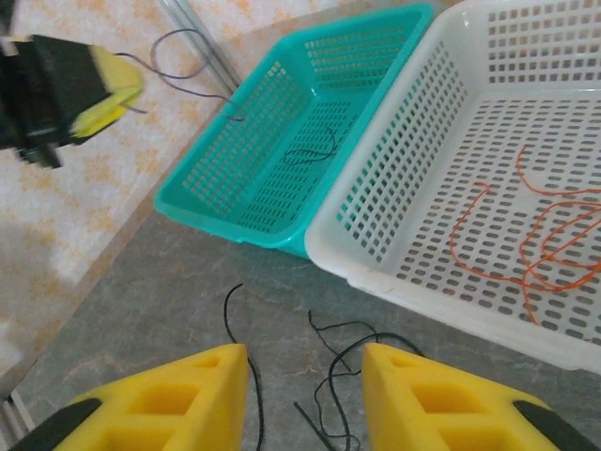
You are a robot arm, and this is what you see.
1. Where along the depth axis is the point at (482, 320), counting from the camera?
The point at (482, 320) lies at roughly 8.3 in from the camera.
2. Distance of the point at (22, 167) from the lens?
The point at (22, 167) is at a depth of 22.7 in.
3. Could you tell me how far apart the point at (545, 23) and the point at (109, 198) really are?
The straight-line distance between the point at (545, 23) and the point at (109, 198) is 27.8 in.
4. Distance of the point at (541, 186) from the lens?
The estimated depth of the point at (541, 186) from the camera is 13.6 in.
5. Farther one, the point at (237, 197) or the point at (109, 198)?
Between the point at (109, 198) and the point at (237, 197), the one that lies farther from the camera is the point at (109, 198).
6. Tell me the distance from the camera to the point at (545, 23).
The point at (545, 23) has a depth from the camera of 14.5 in.
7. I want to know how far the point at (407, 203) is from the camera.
The camera's distance to the point at (407, 203) comes out to 15.2 in.
